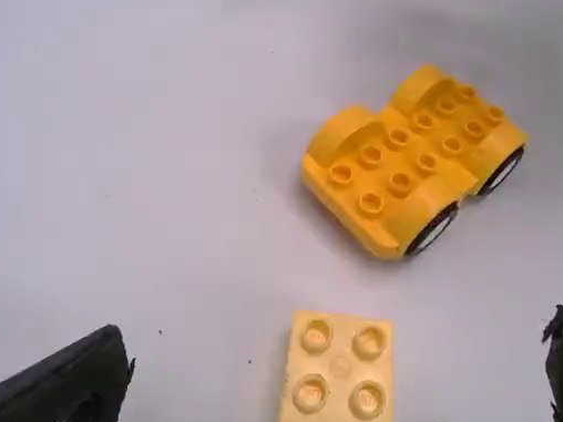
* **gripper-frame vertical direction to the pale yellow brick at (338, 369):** down
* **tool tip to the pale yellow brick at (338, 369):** 0.035 metres
